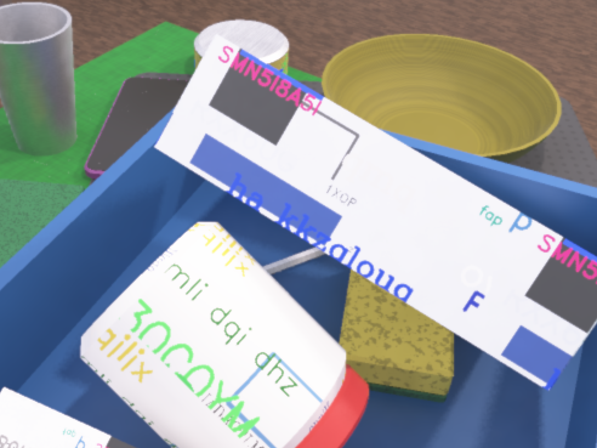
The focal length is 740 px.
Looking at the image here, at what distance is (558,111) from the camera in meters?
0.562

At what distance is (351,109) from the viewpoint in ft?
2.007

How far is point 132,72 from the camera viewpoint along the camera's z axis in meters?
0.679

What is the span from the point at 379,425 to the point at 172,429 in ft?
0.440

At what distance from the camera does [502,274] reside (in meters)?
0.310

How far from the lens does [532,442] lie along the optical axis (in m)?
0.399

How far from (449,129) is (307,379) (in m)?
0.366

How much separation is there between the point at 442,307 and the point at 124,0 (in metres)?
2.455

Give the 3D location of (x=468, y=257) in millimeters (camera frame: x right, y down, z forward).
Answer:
(71, 14, 311)

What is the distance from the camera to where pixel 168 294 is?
0.298m

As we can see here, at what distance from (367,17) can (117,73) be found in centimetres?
197.1

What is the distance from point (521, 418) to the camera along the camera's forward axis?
1.346ft

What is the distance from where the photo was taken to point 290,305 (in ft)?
1.081

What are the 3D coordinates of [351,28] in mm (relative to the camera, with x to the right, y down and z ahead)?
(175, -649, 2454)

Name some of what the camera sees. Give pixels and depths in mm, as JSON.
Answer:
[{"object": "jar", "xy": [228, 368], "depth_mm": 300}, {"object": "bowl", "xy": [445, 94], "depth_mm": 649}, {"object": "cup", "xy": [33, 73], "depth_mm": 520}, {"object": "box", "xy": [390, 213], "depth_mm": 315}]
